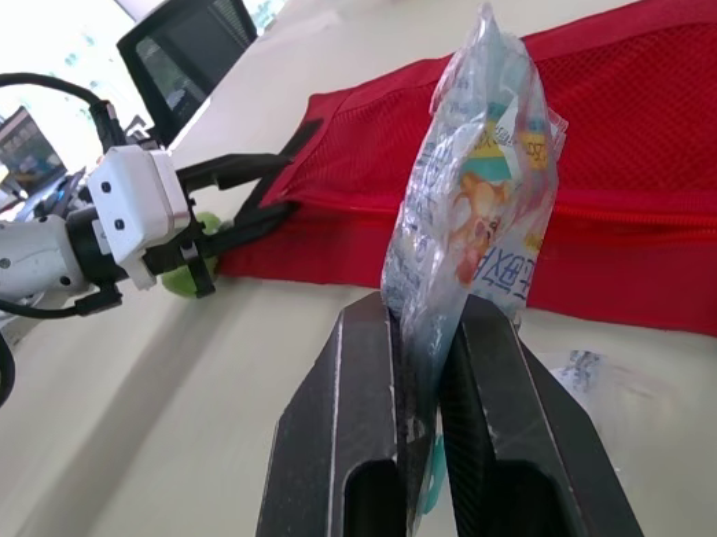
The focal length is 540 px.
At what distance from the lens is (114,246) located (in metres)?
0.29

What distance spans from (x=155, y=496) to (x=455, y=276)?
0.28 metres

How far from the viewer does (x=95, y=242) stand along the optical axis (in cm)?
31.9

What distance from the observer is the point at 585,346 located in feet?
0.65

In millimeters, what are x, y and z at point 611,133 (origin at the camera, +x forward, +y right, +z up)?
(241, 114, 60)

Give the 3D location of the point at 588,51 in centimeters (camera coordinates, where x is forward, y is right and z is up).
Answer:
(28.2, 12.1, 11.4)

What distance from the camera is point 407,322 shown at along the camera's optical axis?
0.08m

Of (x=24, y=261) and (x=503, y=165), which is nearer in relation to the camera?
(x=503, y=165)

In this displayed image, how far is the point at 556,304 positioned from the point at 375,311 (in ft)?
0.51

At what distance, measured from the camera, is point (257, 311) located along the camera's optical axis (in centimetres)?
34.1

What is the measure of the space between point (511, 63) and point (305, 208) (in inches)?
11.11

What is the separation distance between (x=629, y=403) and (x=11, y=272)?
0.32 metres

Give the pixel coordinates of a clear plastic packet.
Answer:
(474, 181)

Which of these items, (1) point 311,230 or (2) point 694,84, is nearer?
(2) point 694,84

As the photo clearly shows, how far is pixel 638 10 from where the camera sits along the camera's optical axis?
0.28m

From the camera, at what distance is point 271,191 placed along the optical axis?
394mm

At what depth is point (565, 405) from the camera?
0.213 feet

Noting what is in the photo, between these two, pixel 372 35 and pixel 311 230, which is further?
pixel 372 35
